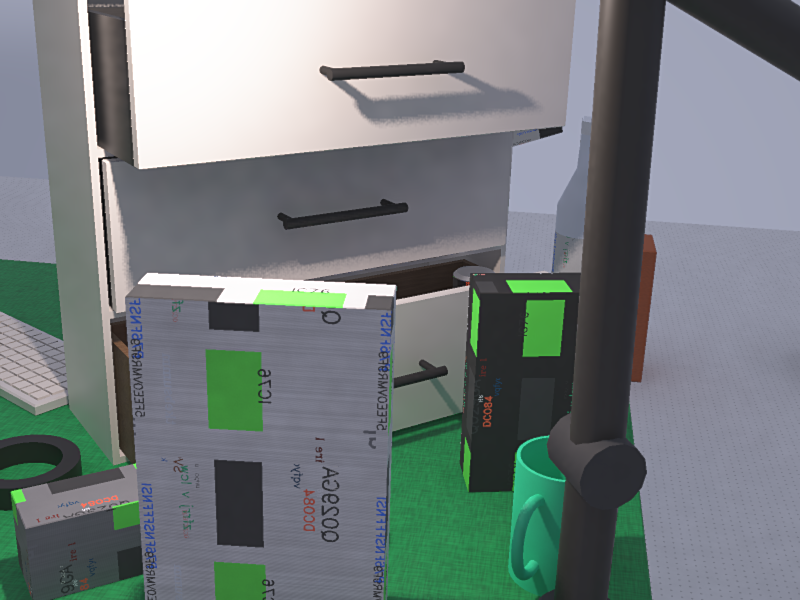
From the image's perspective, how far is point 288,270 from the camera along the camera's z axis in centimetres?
109.1

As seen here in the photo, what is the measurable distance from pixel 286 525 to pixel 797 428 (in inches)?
111.43

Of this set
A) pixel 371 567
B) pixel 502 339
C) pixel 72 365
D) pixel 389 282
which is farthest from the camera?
pixel 389 282

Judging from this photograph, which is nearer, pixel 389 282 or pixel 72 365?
pixel 72 365

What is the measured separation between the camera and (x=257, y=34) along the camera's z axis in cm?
89.5

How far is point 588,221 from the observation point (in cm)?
68.3

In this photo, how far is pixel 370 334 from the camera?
0.727 m

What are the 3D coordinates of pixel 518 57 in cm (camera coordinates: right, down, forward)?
(12.3, -25.2, 106.3)

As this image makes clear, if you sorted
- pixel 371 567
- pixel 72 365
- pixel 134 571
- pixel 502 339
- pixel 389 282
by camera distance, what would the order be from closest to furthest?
pixel 371 567, pixel 134 571, pixel 502 339, pixel 72 365, pixel 389 282

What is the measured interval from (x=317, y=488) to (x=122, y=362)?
0.334 m

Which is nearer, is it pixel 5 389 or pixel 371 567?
pixel 371 567

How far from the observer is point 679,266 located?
15.813ft

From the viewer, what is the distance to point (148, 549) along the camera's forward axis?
0.801 meters

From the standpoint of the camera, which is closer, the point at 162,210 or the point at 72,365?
the point at 162,210

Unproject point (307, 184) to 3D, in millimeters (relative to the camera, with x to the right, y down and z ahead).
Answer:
(-97, -121, 1072)

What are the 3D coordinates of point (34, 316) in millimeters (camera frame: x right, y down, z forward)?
(-517, 23, 1446)

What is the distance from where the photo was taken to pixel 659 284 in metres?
4.563

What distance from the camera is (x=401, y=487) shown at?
1.034 m

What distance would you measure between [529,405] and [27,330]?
0.716 meters

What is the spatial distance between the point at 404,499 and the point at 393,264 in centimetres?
28.4

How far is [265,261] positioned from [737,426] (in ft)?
8.344

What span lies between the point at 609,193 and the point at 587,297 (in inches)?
2.97

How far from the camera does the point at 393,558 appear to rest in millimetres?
917
